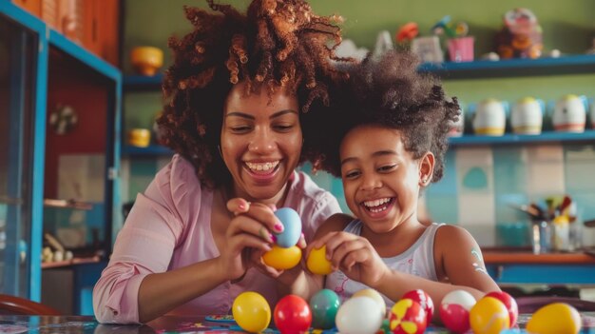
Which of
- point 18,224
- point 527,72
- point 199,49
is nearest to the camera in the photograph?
point 199,49

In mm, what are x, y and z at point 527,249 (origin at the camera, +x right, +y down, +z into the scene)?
(1259, 454, 3408)

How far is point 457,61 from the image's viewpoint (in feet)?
11.5

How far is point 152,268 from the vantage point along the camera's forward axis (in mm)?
1147

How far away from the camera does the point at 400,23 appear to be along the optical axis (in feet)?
12.3

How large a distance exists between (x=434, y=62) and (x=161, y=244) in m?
2.61

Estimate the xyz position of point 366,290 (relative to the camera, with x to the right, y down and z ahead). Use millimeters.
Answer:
(98, 177, 888)

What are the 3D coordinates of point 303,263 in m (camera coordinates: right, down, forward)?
(0.01, 0.15, 0.97)

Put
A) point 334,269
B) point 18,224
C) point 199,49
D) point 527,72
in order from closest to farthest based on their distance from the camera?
point 334,269 < point 199,49 < point 18,224 < point 527,72

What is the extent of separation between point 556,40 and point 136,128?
258 centimetres

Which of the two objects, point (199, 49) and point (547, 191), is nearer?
point (199, 49)

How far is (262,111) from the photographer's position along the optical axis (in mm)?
1217

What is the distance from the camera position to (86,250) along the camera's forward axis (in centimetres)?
357

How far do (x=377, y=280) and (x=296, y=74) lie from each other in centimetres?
49

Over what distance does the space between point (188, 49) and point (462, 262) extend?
28.4 inches

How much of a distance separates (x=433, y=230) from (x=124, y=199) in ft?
9.68

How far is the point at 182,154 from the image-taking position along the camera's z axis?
148 centimetres

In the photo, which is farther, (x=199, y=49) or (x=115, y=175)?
(x=115, y=175)

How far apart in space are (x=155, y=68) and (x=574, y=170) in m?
2.55

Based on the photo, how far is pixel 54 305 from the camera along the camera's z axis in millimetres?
3238

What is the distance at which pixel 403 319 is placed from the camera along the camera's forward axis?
78 cm

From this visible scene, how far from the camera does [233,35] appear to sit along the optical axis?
1288mm
